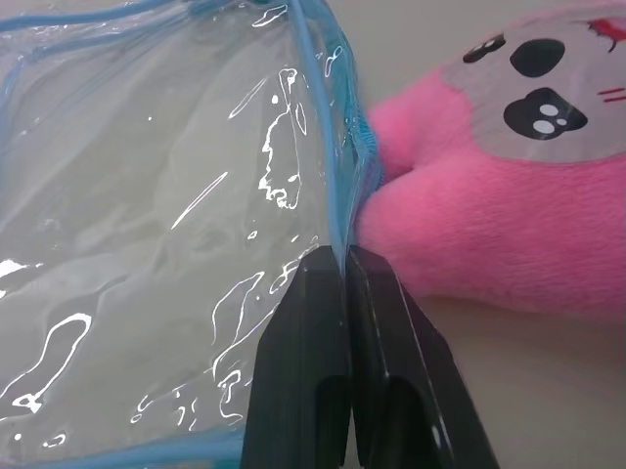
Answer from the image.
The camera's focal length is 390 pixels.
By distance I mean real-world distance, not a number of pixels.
Q: Compute the norm of the vector from the spot at x=478, y=265 to the spot at x=550, y=116. Roughly is fine. Reply in plain English.
A: The segment joining the spot at x=478, y=265 and the spot at x=550, y=116 has a length of 0.04 m.
Q: Compute the norm of the vector from the spot at x=512, y=229 to the spot at x=503, y=34. Roughly is fine. Reply in plain English.
A: The segment joining the spot at x=512, y=229 and the spot at x=503, y=34 has a length of 0.06 m.
Q: Compute the norm of the vector from the spot at x=315, y=285 to the spot at x=174, y=34. Roughly is fine. Reply in plain English.
A: The segment joining the spot at x=315, y=285 and the spot at x=174, y=34 has a length of 0.16 m.
Q: Compute the depth of the spot at x=550, y=116 in camera coordinates. Roughly is fine. Reply in plain English.
A: Looking through the camera, the spot at x=550, y=116 is about 0.09 m away.
